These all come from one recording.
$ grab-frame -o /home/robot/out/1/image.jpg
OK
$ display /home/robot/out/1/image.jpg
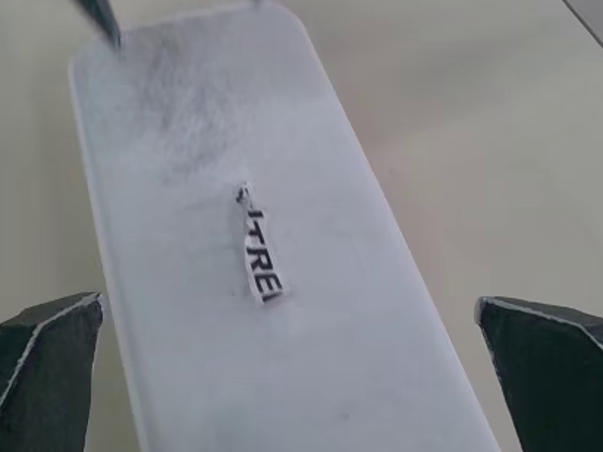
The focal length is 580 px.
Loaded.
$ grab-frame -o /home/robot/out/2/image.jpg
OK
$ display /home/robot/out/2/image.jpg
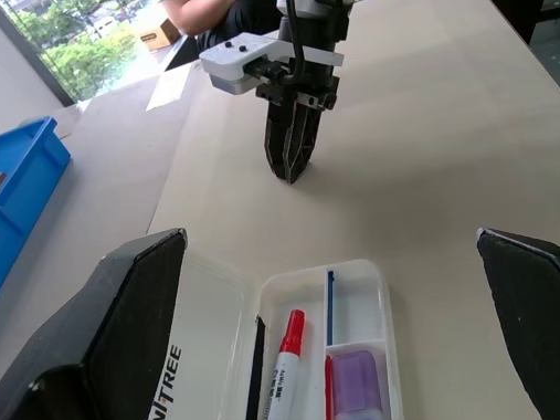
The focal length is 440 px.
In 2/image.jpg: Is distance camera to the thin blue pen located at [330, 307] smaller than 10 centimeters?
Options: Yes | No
No
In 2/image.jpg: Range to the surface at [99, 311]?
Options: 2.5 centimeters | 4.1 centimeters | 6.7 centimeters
6.7 centimeters
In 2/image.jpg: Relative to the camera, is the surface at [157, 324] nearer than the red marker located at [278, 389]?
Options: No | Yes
Yes
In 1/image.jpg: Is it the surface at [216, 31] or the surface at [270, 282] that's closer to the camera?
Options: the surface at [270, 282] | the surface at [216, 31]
the surface at [270, 282]
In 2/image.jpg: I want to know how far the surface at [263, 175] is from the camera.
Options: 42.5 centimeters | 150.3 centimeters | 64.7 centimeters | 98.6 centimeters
42.5 centimeters
